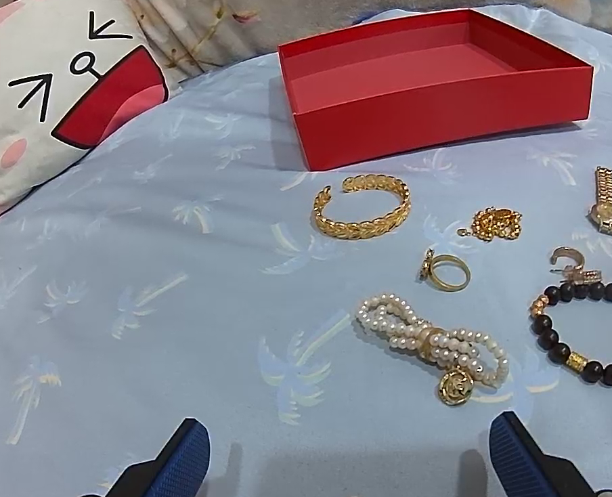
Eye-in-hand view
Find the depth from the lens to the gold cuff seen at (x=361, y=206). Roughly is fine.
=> around 25 centimetres
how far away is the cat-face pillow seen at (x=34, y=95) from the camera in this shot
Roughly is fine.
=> around 43 centimetres
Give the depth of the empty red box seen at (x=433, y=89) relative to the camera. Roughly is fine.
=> around 27 centimetres
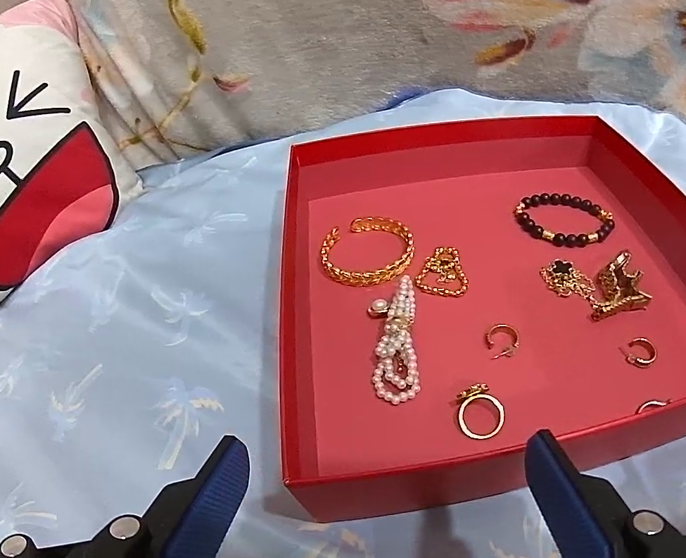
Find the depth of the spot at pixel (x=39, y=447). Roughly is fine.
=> around 19 centimetres
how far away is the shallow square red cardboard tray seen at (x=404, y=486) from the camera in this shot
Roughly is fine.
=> around 13 centimetres
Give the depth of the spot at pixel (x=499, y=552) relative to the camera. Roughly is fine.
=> around 13 centimetres
